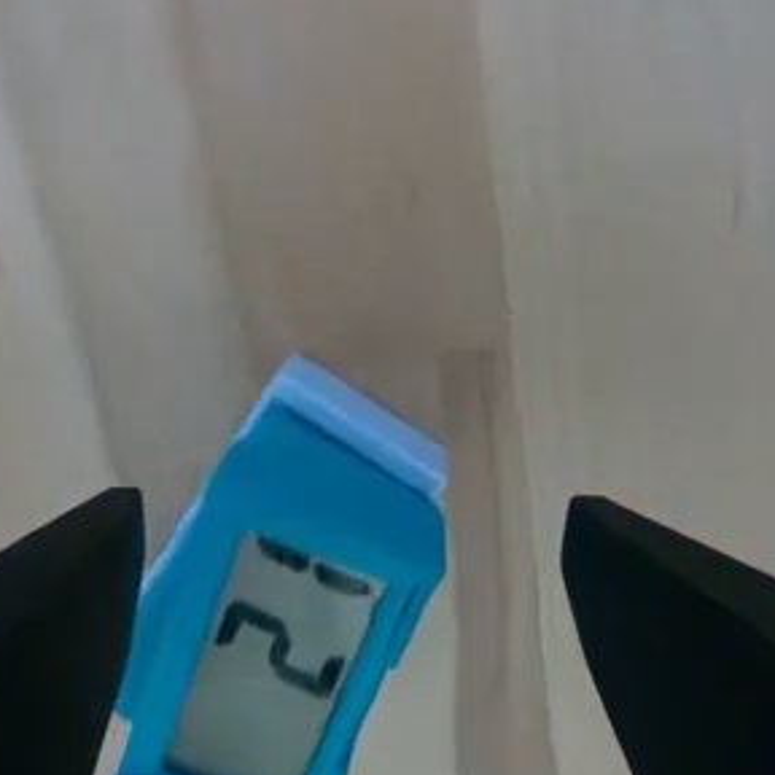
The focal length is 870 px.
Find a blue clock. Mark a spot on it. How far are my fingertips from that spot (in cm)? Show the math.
Where the fingertips would meet: at (350, 529), depth ≈ 11.0 cm
Blue clock: at (300, 569), depth ≈ 12.3 cm
Forward = object depth - fingertip depth = 12.3 - 11.0 = 1.3 cm
Right of the fingertips ≈ -0.6 cm
Down from the fingertips ≈ 0.8 cm
Distance = sqrt(forward^2 + right^2 + down^2) = sqrt(1.3^2 + (-0.6)^2 + 0.8^2) = 1.6 cm
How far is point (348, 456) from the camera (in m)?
0.138
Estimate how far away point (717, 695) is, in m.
0.074
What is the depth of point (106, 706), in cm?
9.2
